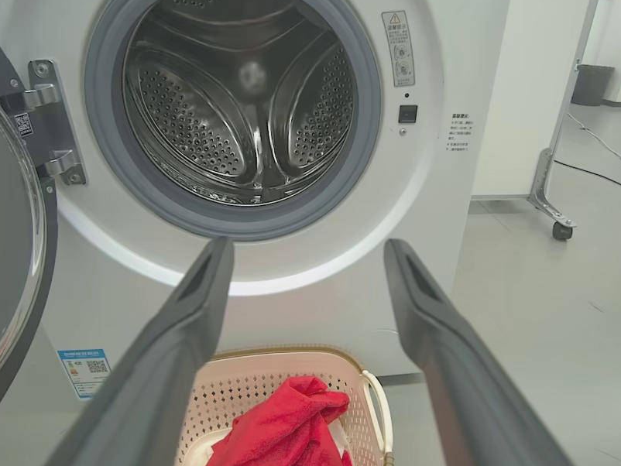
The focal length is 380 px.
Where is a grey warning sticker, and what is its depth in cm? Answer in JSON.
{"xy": [396, 21], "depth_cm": 36.3}
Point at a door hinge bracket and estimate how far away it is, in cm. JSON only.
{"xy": [34, 107], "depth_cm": 36.2}
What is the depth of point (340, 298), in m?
0.515
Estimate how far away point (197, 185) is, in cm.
44.8
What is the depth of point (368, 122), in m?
0.402
